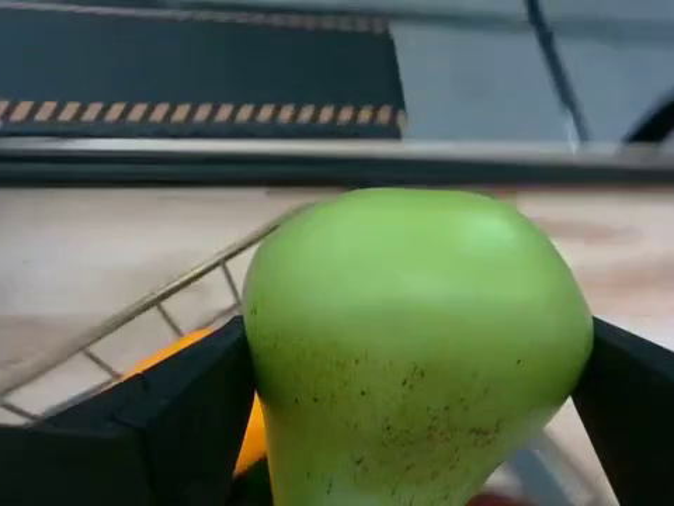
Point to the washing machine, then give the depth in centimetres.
washing machine not visible
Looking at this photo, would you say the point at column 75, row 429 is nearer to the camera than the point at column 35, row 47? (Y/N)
Y
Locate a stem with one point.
stem not found
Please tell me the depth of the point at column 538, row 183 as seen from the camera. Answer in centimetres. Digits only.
37
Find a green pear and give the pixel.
column 417, row 281
